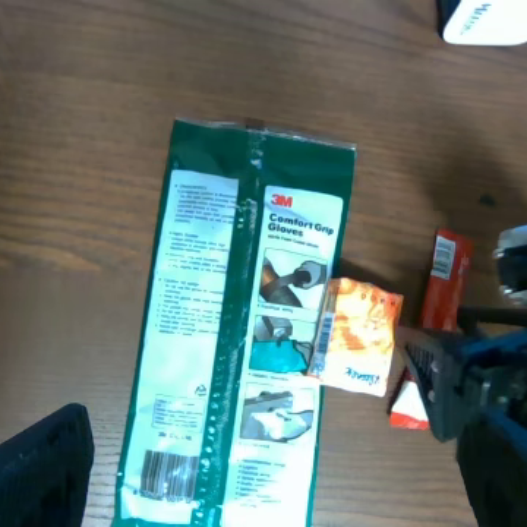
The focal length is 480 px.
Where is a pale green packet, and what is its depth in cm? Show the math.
Pixel: (218, 458)
Edge pixels: (144, 321), (313, 342)
Size in pixels = sqrt((313 - 144)^2 + (342 - 321)^2) = 170 px
True size ≈ 11.9 cm
Depth = focal length * true size / size in pixels = 480 * 11.9 / 170 = 33.6 cm
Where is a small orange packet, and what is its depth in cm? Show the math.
Pixel: (354, 337)
Edge pixels: (345, 388), (368, 285)
Size in pixels = sqrt((368 - 345)^2 + (388 - 285)^2) = 106 px
True size ≈ 7.3 cm
Depth = focal length * true size / size in pixels = 480 * 7.3 / 106 = 33.1 cm
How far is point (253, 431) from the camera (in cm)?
32.7
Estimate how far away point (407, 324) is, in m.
0.37
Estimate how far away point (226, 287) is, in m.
0.34
